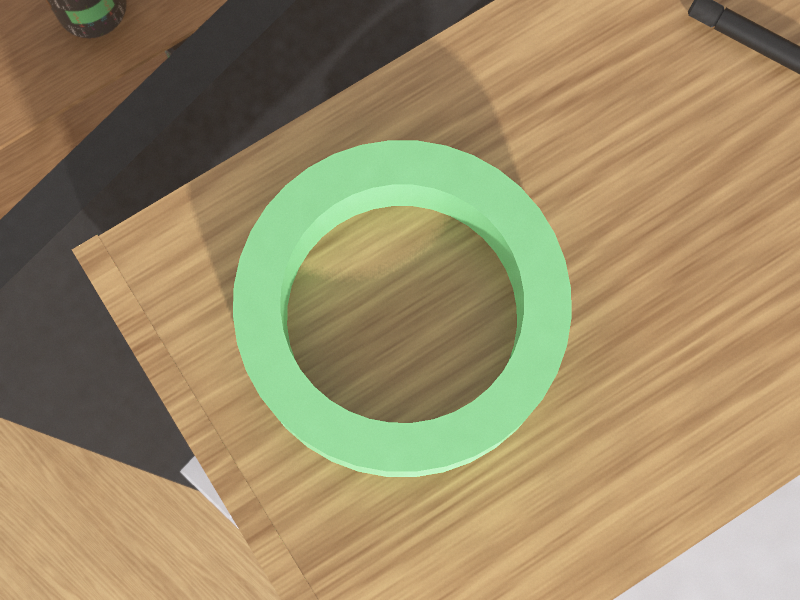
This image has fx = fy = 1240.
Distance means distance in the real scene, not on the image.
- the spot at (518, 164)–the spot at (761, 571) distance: 67.2 cm
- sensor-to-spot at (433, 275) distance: 41.3 cm
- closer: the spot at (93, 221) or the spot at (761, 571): the spot at (93, 221)
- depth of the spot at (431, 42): 43.0 cm
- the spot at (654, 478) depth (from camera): 39.9 cm
